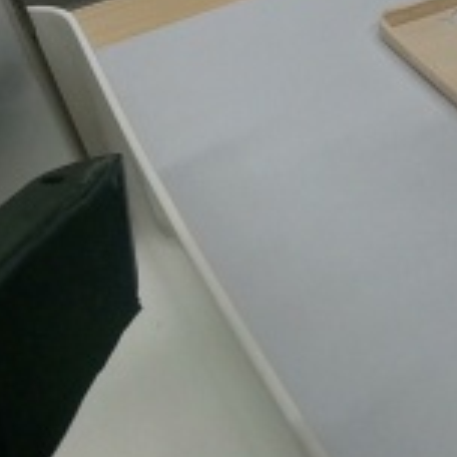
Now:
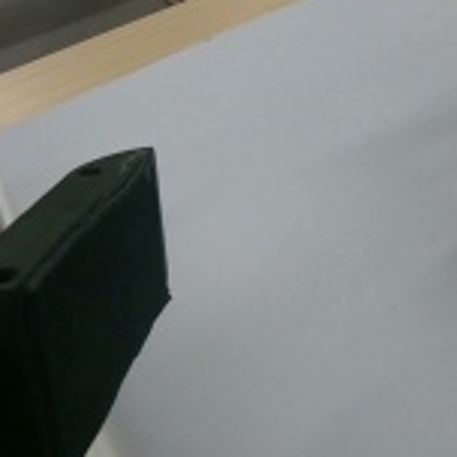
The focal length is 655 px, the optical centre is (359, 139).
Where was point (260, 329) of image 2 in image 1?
[322, 249]
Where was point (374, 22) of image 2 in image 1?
out of view
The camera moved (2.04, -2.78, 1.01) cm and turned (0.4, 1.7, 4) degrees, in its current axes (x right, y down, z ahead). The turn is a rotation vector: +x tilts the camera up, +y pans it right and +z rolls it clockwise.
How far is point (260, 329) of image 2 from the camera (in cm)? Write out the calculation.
Same point in image 1: (322, 249)
Lens distortion: small
With the camera's turn undone = (322, 249) rotated by (-0.4, -1.7, -4) degrees = (310, 257)
Parallax in y = 257 - 329 = -72 px
Pixels from centre = 257 - 139 = 118 px
Depth = (focal length * move down - pixels from centre * move ahead) / parallax = (655 * (-2.78) - 118 * 1.01) / (-72) = (-1820.9 - 119.18) / (-72) = -1940.08 / (-72) = 26.9 cm
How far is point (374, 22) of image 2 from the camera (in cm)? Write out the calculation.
Same point in image 1: out of view, so can't triangulate
Estimated depth ≈ 45.5 cm
